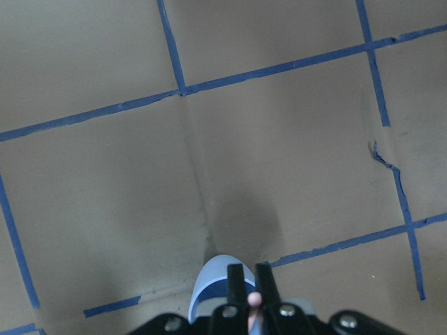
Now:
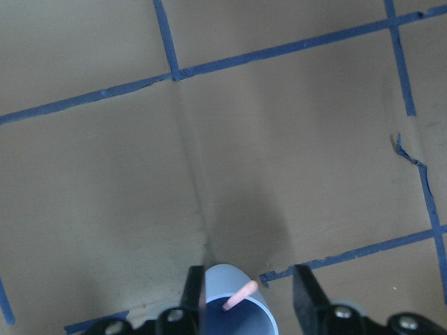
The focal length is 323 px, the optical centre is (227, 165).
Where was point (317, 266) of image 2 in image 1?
[305, 257]
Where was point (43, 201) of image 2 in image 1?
[66, 200]
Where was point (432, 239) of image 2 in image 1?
[405, 233]
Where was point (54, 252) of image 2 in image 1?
[76, 245]
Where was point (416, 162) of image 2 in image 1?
[390, 166]
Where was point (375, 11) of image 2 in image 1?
[354, 37]
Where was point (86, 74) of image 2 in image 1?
[105, 90]
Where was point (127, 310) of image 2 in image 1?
[139, 296]
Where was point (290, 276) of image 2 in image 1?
[282, 265]
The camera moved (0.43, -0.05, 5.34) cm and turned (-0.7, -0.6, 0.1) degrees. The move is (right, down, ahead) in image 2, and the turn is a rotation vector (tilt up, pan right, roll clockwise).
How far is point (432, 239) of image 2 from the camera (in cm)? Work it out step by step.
In image 1: (405, 233)
Lens distortion: small
Corrected for the turn = (405, 233) rotated by (0.7, 0.6, -0.1) degrees = (409, 229)
Shift in x = 409 - 432 = -23 px
Pixels from centre = 409 - 227 = 182 px
Depth = (focal length * move right - pixels from centre * move ahead) / shift = (323 * 0.43 - 182 * 5.34) / (-23) = (138.89 - 971.88) / (-23) = -832.99 / (-23) = 36.2 cm
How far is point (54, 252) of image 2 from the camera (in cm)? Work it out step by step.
In image 1: (76, 245)
Lens distortion: small
Corrected for the turn = (76, 245) rotated by (0.7, 0.6, -0.1) degrees = (81, 241)
Shift in x = 81 - 54 = 27 px
Pixels from centre = 81 - 227 = -146 px
Depth = (focal length * move right - pixels from centre * move ahead) / shift = (323 * 0.43 - (-146) * 5.34) / 27 = (138.89 - (-779.64)) / 27 = 918.53 / 27 = 34.0 cm
